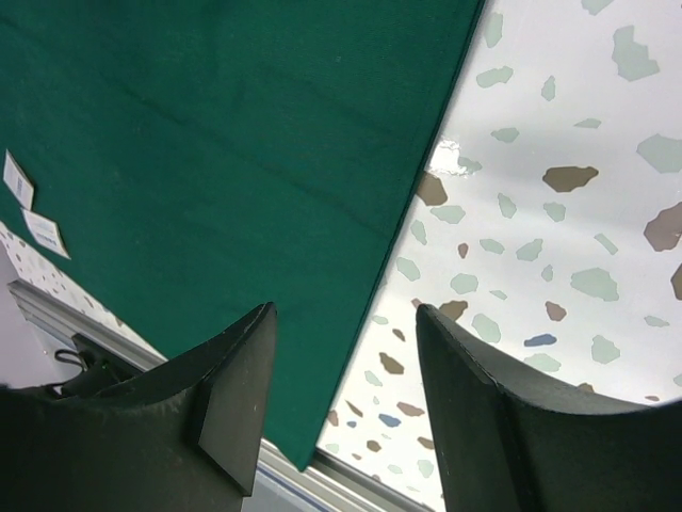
### Compute the depth of the surface at (352, 86) in camera coordinates. No need to be exact.
196 mm

### what's the gap in depth from the surface at (149, 155) to the surface at (112, 378)
No need to be exact.
244 mm

### Looking from the camera, how much further away is the surface at (352, 309) than the surface at (123, 470)? No need to be exact.
211 mm

